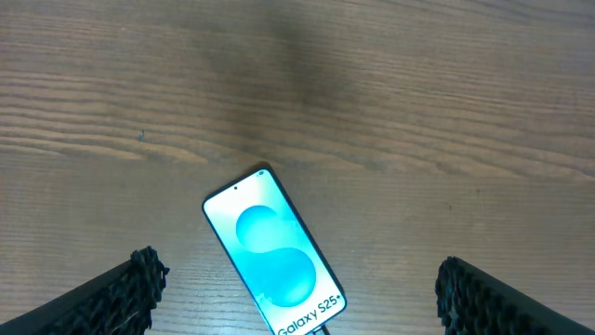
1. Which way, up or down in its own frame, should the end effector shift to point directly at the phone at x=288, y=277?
You'd move down.
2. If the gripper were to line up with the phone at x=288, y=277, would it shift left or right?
The phone at x=288, y=277? left.
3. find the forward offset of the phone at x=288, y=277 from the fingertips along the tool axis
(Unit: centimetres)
13.8 centimetres along the approach axis.
